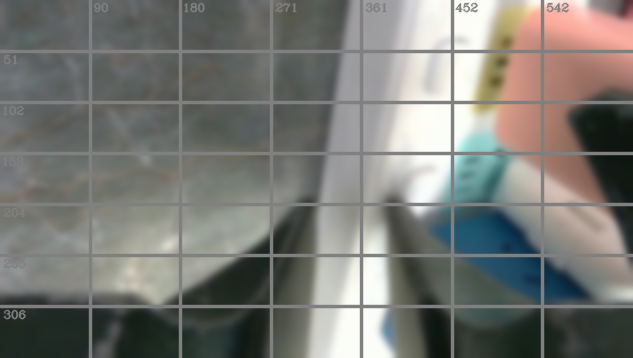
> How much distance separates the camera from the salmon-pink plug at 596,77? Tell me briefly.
Roughly 4.2 inches from the viewpoint.
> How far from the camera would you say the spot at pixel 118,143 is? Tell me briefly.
Roughly 4.9 inches from the viewpoint.
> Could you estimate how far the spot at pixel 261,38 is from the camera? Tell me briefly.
Roughly 5.1 inches from the viewpoint.
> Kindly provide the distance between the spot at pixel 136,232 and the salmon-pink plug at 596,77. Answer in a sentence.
I'd say 5.1 inches.
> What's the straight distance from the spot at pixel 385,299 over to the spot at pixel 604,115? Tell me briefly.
About 4.2 inches apart.
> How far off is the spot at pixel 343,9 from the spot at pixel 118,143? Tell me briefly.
Around 2.8 inches.
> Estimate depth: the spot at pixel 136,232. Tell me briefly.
5.6 inches.
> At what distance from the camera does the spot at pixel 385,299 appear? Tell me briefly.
Looks like 7.0 inches.
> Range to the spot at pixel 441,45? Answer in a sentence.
Its depth is about 4.8 inches.
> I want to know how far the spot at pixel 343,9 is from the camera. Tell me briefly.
About 5.4 inches from the camera.
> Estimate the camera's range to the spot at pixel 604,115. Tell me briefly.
Approximately 3.6 inches.
